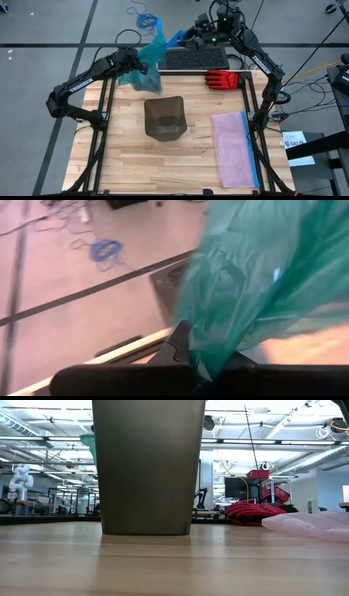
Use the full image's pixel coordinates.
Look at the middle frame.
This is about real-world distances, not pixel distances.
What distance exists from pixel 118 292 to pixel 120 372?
4.913ft

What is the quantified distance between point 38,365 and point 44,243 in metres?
1.361

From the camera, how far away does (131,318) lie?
1.320 m

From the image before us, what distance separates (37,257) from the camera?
1.769m

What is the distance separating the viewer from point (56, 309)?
4.626ft

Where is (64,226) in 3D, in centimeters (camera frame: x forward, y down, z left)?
(200.8, -83.7, 127.2)

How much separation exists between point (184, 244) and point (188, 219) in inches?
16.26

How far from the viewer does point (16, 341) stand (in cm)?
128.9

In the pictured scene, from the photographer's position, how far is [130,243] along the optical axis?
1.791 metres

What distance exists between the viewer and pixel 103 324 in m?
1.306

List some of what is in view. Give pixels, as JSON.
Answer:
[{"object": "teal bag", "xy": [262, 281]}]

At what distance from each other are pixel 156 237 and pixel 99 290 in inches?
31.46

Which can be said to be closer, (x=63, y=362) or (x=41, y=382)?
(x=41, y=382)

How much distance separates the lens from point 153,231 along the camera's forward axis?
1.878 meters

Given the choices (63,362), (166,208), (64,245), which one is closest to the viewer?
(63,362)

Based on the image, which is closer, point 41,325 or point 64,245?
point 41,325

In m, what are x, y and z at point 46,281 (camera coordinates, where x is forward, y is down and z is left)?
(1.588, -0.166, 1.180)

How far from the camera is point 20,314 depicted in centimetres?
141.4
